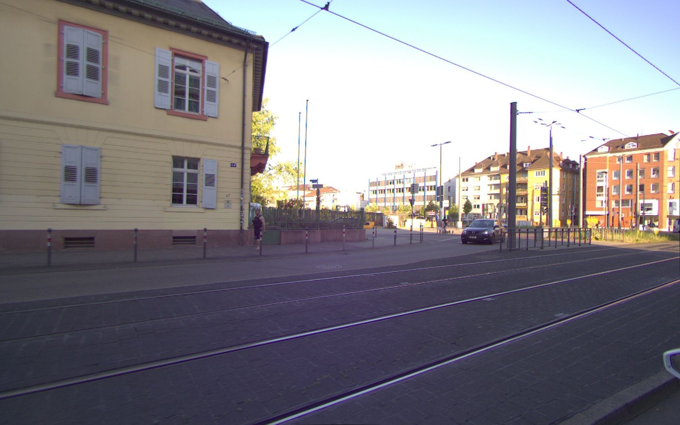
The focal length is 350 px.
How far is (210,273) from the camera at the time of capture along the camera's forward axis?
335 inches

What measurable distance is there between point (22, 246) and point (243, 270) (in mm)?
8671

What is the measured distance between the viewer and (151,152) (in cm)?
1384

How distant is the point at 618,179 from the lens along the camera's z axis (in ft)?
259

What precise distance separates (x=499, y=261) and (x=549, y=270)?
1.95 metres

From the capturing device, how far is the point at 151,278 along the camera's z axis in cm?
786

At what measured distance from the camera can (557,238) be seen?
58.4 ft

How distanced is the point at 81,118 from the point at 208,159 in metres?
4.47

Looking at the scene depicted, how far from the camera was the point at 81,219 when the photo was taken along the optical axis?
1269cm

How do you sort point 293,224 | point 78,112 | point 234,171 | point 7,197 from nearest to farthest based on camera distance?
point 7,197 < point 78,112 < point 234,171 < point 293,224

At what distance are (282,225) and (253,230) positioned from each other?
4.79m

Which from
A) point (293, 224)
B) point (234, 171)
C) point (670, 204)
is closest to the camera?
point (234, 171)

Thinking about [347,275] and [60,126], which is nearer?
[347,275]

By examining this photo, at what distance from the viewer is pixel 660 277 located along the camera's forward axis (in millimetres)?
8655

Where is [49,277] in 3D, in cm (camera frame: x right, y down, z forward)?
(-670, 137, 796)

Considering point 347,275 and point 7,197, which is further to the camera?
point 7,197

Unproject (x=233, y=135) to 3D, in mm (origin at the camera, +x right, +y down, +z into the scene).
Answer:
(-4876, -3418, 15542)

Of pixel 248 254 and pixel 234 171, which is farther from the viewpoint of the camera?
pixel 234 171

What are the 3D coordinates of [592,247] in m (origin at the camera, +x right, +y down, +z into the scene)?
(12.46, 1.52, 17.39)

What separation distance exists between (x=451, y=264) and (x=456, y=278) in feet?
8.38

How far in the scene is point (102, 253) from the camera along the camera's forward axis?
11.5 m

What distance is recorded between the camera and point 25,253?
11.0 m

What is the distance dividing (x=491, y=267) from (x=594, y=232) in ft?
70.1
